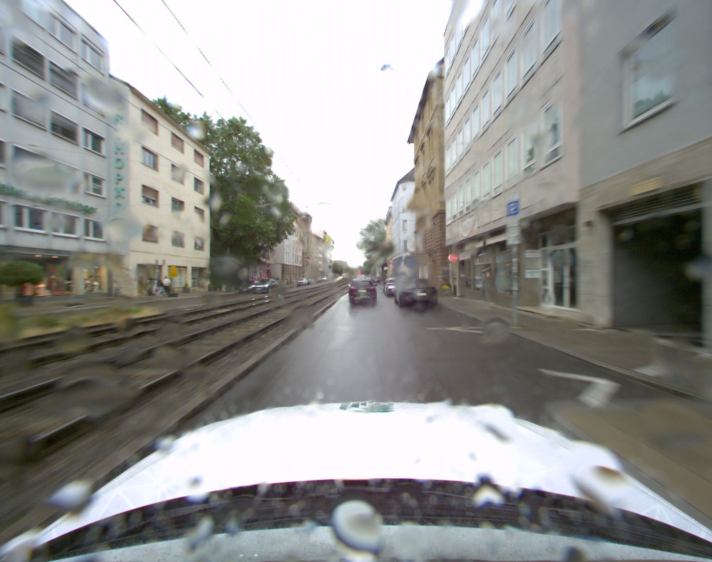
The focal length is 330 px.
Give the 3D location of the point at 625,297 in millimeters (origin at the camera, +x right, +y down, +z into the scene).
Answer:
(7405, 448, 8972)

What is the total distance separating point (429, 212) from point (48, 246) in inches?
1085

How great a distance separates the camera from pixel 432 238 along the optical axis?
95.5 ft

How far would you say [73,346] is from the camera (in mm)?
8076

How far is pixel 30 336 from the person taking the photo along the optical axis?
334 inches

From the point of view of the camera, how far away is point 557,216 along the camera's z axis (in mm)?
10819

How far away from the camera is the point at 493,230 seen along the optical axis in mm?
15637

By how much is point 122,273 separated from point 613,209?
31.0 meters

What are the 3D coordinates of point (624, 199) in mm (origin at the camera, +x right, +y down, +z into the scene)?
(6197, -1852, 7490)

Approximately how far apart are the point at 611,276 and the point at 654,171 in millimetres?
3138

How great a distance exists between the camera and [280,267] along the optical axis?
2758 inches

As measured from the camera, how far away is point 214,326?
9783 mm

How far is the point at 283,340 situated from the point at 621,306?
29.8 ft

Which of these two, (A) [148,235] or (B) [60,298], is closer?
(B) [60,298]

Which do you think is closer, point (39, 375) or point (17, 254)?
point (39, 375)

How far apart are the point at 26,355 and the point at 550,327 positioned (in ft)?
40.5

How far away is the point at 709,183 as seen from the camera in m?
5.64

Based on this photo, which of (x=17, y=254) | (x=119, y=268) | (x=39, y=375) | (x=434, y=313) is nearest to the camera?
(x=39, y=375)

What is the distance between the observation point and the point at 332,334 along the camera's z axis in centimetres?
893

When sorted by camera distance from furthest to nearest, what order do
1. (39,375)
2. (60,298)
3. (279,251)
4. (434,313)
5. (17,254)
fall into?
(279,251) → (60,298) → (17,254) → (434,313) → (39,375)

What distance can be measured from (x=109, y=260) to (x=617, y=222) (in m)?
31.6

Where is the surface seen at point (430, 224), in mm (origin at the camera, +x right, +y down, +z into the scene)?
(6699, -4988, 29454)
